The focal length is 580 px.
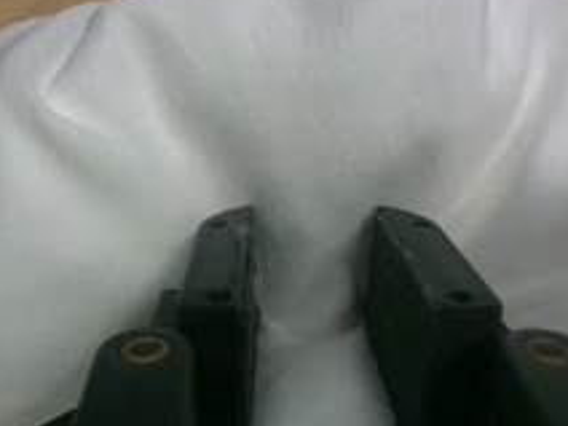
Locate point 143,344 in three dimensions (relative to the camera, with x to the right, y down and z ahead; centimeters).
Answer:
(-1.8, 1.7, 7.2)

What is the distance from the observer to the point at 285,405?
0.312ft

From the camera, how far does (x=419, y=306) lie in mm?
80

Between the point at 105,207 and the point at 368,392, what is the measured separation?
53 mm

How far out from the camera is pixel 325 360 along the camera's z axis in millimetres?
103

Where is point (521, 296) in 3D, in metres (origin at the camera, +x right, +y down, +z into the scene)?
(0.051, 0.018, 0.126)

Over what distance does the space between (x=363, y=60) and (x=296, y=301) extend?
0.155ft

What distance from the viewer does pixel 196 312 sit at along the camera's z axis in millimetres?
75

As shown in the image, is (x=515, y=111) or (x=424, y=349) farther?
(x=515, y=111)

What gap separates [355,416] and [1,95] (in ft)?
0.255

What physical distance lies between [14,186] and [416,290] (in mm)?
63

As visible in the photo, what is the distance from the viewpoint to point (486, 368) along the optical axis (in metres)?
0.077

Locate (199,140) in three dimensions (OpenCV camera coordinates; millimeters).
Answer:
(-15, -13, 103)

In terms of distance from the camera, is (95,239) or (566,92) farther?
(566,92)

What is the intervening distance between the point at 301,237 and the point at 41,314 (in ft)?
0.156

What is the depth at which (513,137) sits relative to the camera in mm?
122

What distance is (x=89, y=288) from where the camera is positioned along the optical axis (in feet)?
0.307

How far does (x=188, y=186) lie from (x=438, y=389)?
54 millimetres

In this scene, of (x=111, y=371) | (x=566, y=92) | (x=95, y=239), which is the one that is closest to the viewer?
(x=111, y=371)

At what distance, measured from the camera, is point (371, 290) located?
10.6 centimetres

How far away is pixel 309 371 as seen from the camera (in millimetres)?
101

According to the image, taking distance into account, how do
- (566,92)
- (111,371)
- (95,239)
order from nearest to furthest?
(111,371), (95,239), (566,92)

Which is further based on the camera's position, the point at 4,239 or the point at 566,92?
the point at 566,92
